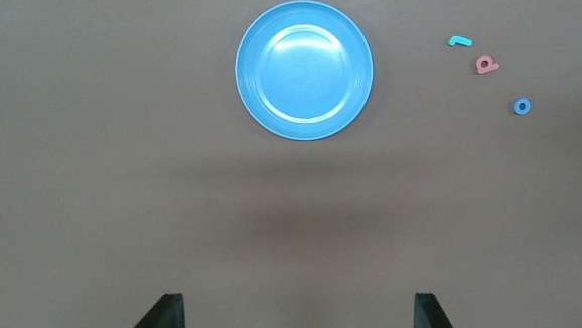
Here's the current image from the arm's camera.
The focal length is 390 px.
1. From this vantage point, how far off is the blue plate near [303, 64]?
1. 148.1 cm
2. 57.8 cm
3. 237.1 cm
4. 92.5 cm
2. 57.8 cm
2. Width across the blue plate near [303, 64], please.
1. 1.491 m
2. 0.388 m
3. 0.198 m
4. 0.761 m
3. 0.198 m
